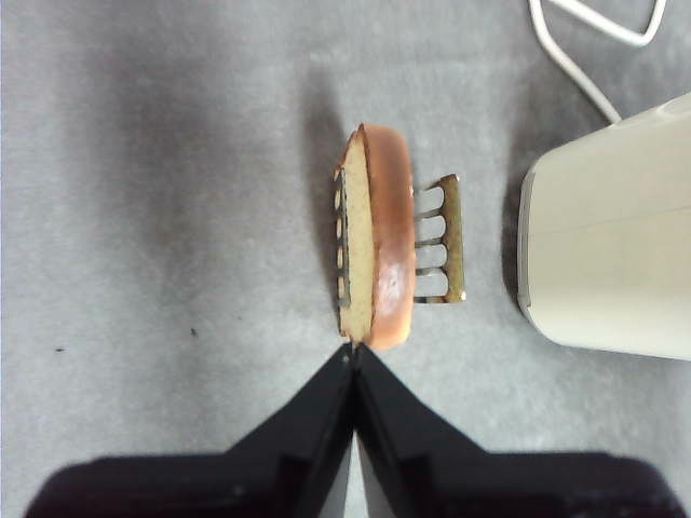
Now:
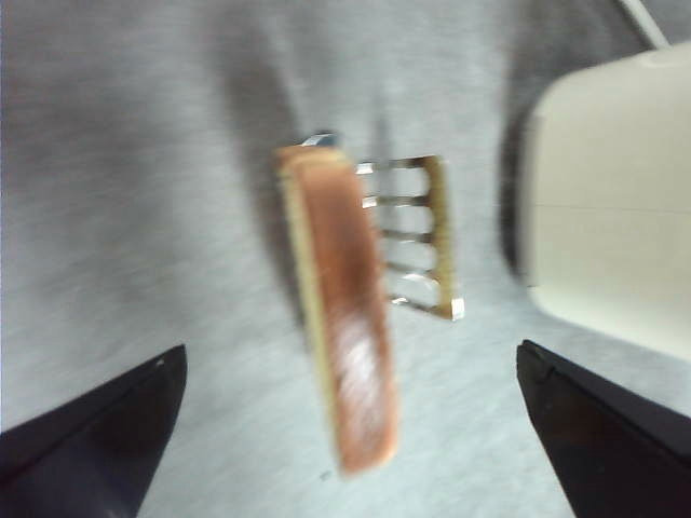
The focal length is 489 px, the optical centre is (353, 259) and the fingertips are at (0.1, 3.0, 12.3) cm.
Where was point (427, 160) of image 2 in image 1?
[444, 180]
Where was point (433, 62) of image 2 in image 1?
[453, 129]
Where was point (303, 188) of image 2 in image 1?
[364, 135]
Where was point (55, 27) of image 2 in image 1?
[196, 67]
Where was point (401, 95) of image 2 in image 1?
[428, 148]
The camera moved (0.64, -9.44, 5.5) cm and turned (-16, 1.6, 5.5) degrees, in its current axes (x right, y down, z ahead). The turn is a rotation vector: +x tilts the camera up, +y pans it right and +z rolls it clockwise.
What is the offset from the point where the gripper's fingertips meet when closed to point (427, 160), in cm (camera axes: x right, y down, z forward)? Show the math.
In image 1: (444, 180)
Lens distortion: small
Without the rotation = (444, 180) rotated by (16, -1.6, -5.5) degrees = (422, 21)
Shift in y = 21 - 160 = -139 px
Pixels from centre = 21 - 259 = -238 px
Depth = (focal length · move down - pixels from centre · move ahead) / shift = (489 · (-9.44) - (-238) · 5.5) / (-139) = (-4616.16 - (-1309)) / (-139) = -3307.16 / (-139) = 23.8 cm
Right of the camera = (x - centre x) · depth / focal length = (427 - 353) · 23.8 / 489 = 3.6 cm
Down from the camera = (y - centre y) · depth / focal length = (160 - 259) · 23.8 / 489 = -4.8 cm
Offset = (right, down, depth) - fingertips = (3.6, -4.8, 23.8) - (0.1, 3.0, 12.3) = (3.5, -7.8, 11.5) cm
Is that point where the fingertips would close? no
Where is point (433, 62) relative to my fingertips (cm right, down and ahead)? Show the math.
In image 1: (453, 129)
Lens distortion: small
Without the rotation = (453, 129) rotated by (16, -1.6, -5.5) degrees = (429, -42)
Shift in y = -42 - 62 = -104 px
Pixels from centre = -42 - 259 = -301 px
Depth = (focal length · move down - pixels from centre · move ahead) / shift = (489 · (-9.44) - (-301) · 5.5) / (-104) = (-4616.16 - (-1655.5)) / (-104) = -2960.66 / (-104) = 28.5 cm
Right of the camera = (x - centre x) · depth / focal length = (433 - 353) · 28.5 / 489 = 4.7 cm
Down from the camera = (y - centre y) · depth / focal length = (62 - 259) · 28.5 / 489 = -11.5 cm
Offset = (right, down, depth) - fingertips = (4.7, -11.5, 28.5) - (0.1, 3.0, 12.3) = (4.6, -14.5, 16.2) cm
Is that point where the fingertips would close? no
